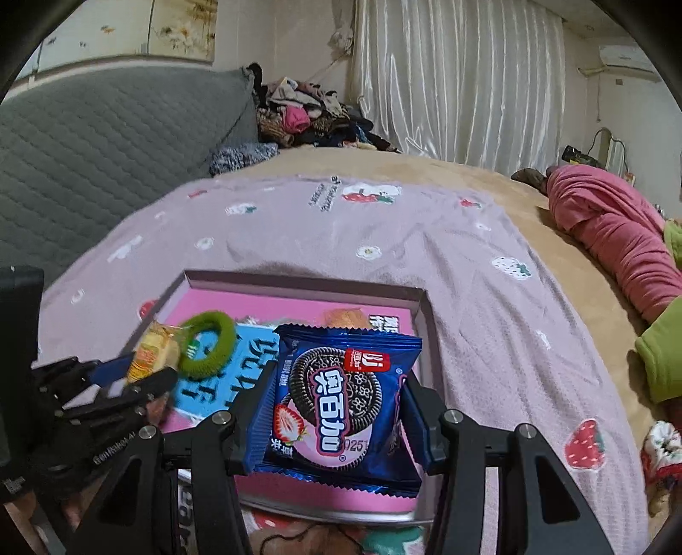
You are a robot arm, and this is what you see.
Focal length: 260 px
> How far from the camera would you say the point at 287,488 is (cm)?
14.9
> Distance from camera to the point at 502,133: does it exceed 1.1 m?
Yep
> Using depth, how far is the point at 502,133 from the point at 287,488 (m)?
2.840
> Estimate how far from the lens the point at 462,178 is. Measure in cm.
88.5
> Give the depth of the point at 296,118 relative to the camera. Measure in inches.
50.2
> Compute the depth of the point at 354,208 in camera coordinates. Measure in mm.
506
